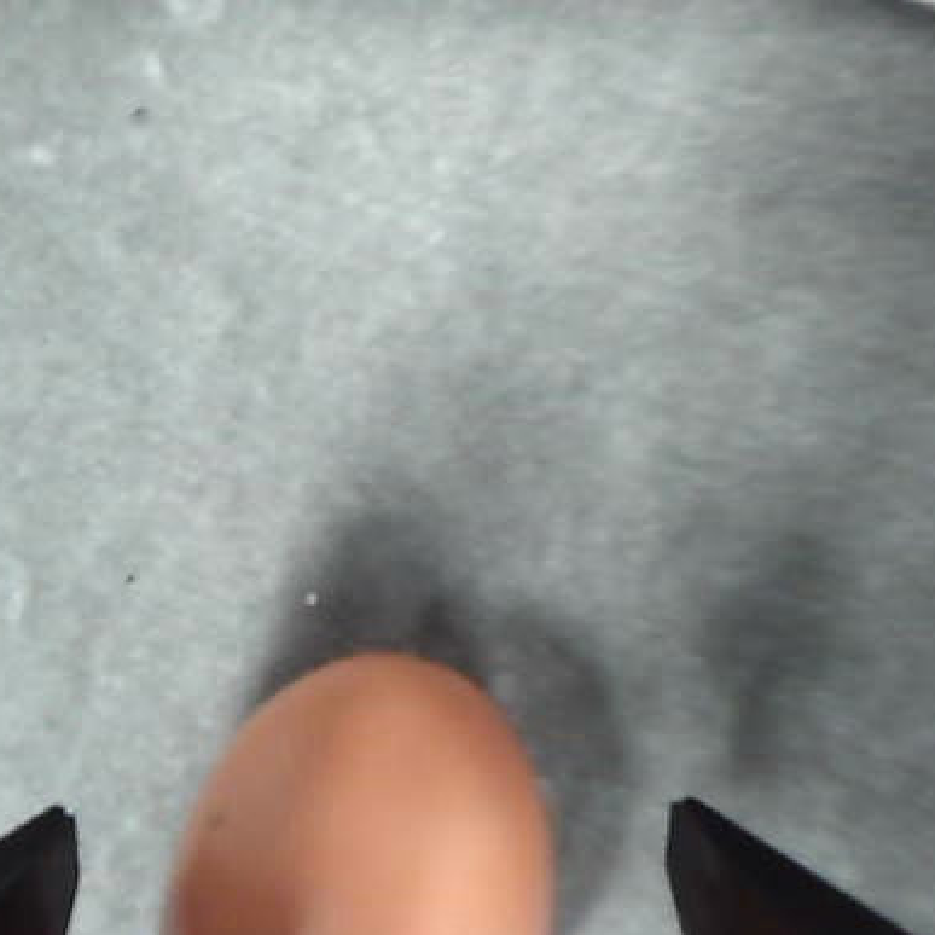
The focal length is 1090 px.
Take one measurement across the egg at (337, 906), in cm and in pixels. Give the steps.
Real size ≈ 4.3 cm
Edge pixels: (167, 906), (552, 906)
Size in the image = 552 - 167 = 385 px
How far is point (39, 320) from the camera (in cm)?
16.0
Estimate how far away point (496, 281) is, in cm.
14.6
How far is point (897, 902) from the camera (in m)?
0.134
